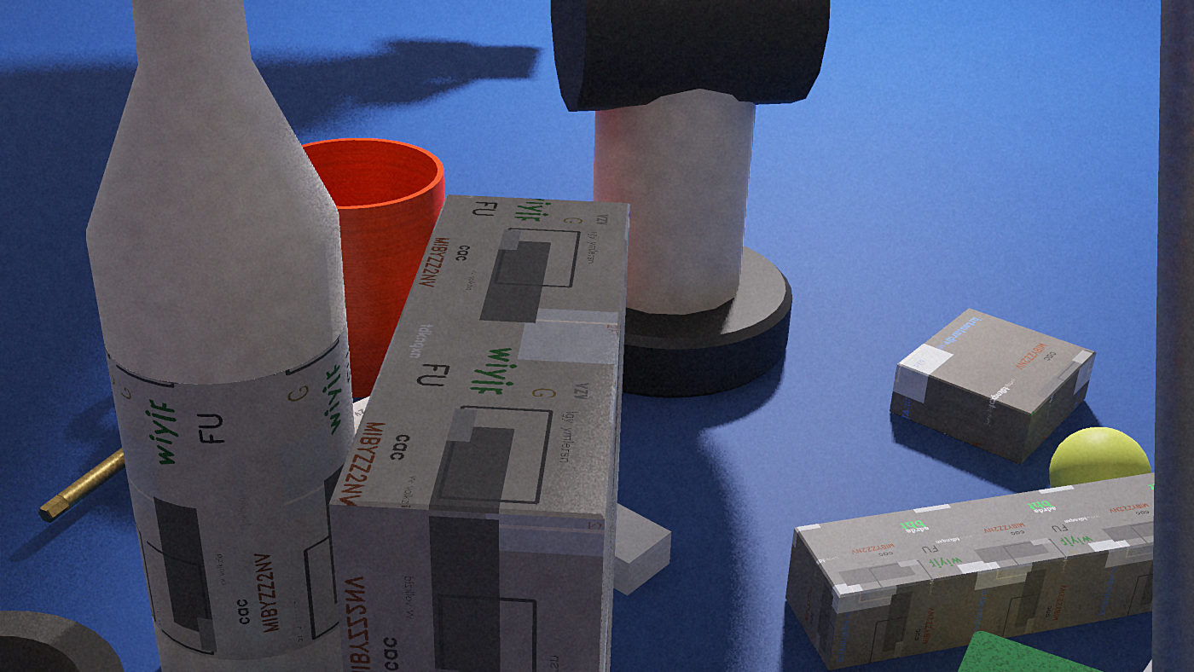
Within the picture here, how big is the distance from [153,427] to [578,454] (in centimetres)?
18.0

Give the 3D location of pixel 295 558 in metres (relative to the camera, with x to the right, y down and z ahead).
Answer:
(-0.100, 0.073, 0.444)

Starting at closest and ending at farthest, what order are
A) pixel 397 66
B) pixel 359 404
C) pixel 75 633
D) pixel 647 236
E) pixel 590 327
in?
1. pixel 590 327
2. pixel 75 633
3. pixel 359 404
4. pixel 647 236
5. pixel 397 66

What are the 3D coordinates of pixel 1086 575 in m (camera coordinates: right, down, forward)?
(0.193, 0.094, 0.530)

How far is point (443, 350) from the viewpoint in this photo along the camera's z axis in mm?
331

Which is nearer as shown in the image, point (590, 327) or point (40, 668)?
point (590, 327)

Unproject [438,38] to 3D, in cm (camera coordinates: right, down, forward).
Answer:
(-14.2, -26.6, 120.4)

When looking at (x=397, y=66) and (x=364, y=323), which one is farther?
(x=397, y=66)

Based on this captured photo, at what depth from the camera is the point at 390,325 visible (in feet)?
2.178

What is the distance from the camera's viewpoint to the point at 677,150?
0.647 metres

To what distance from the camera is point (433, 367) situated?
32.4 cm

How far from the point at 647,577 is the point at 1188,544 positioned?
1.085 feet

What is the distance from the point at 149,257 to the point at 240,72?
59 mm

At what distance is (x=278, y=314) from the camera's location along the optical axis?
1.316 ft

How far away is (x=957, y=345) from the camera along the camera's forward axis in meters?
0.683

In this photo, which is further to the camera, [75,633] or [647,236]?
[647,236]

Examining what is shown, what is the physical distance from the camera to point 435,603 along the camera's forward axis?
0.288m

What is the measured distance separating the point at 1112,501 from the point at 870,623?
0.125 meters

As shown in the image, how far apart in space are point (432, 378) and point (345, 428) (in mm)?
137

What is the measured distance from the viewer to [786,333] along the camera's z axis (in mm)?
716

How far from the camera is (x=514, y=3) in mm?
1309

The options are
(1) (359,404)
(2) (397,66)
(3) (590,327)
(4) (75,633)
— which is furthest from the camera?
(2) (397,66)

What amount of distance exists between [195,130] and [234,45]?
0.087 ft
